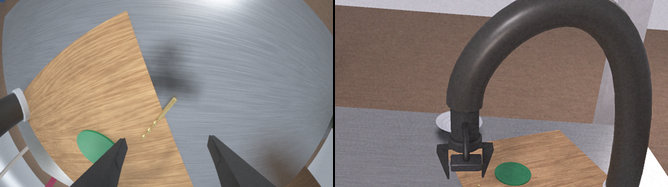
[request] Find the depth of the coaster at (93, 144).
A. 17.9 centimetres B. 9.2 centimetres
[reply] A. 17.9 centimetres
[request] Say the depth of pixel (207, 55).
A. 9.0 centimetres B. 13.3 centimetres C. 4.1 centimetres D. 6.1 centimetres
[reply] B. 13.3 centimetres
[request] What distance is pixel (156, 102) from the camera at?
A. 15.2 centimetres B. 94.4 centimetres C. 51.4 centimetres D. 28.0 centimetres
[reply] A. 15.2 centimetres
[request] Tell me the distance from the viewpoint to pixel (72, 61).
A. 27.1 centimetres B. 13.7 centimetres
[reply] B. 13.7 centimetres
[request] If I'm looking through this camera, how far away is pixel (204, 80)?
A. 8.5 centimetres B. 24.0 centimetres C. 14.3 centimetres
[reply] C. 14.3 centimetres
[request] Tell me if pixel (42, 74) is farther away than pixel (107, 8).
A. Yes B. No
[reply] A. Yes
[request] Depth reading at pixel (89, 124)?
A. 61.7 centimetres B. 16.9 centimetres C. 32.3 centimetres
[reply] B. 16.9 centimetres
